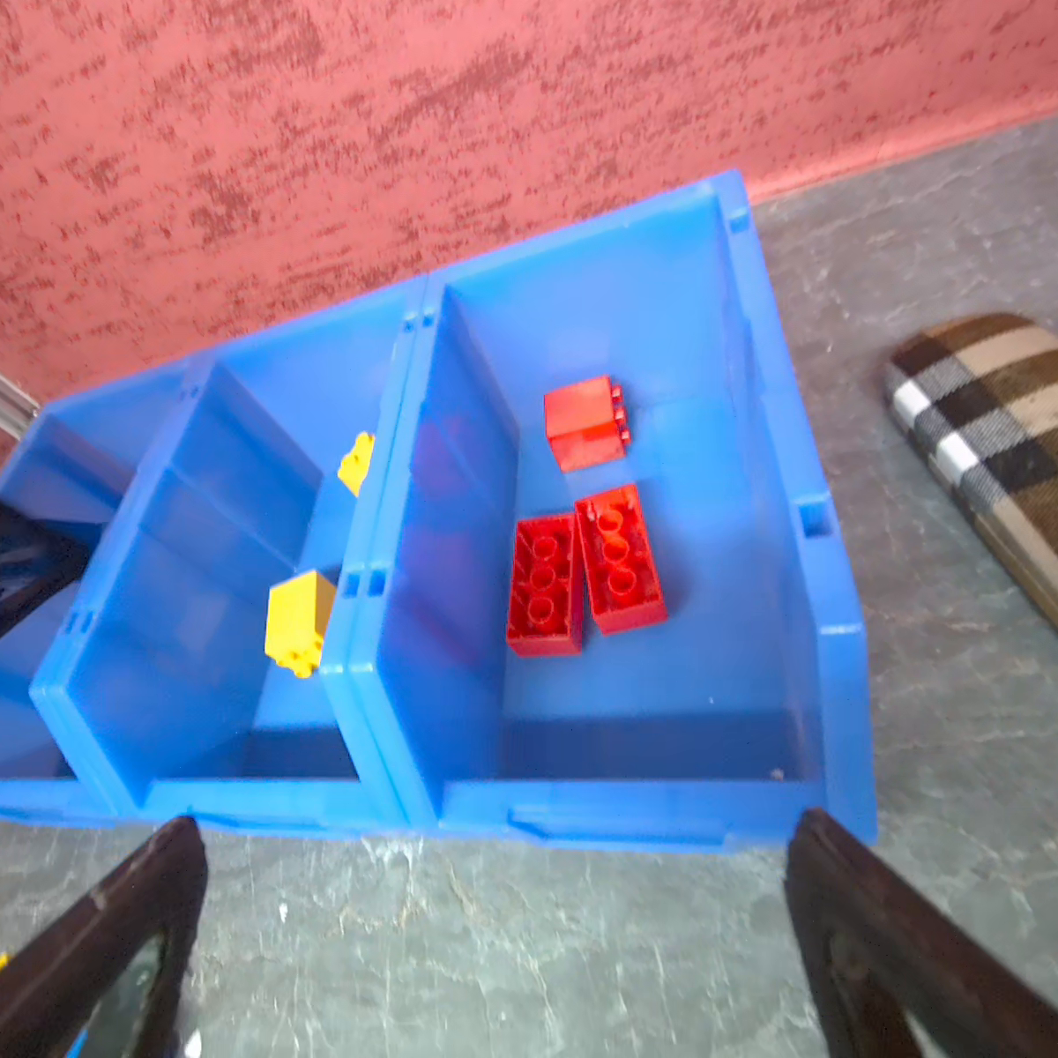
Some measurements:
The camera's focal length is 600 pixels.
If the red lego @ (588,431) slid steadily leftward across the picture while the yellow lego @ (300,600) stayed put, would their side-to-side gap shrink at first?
Yes.
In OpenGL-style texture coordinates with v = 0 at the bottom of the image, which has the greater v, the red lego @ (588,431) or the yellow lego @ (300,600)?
The red lego.
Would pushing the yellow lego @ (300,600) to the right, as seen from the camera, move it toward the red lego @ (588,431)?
Yes.
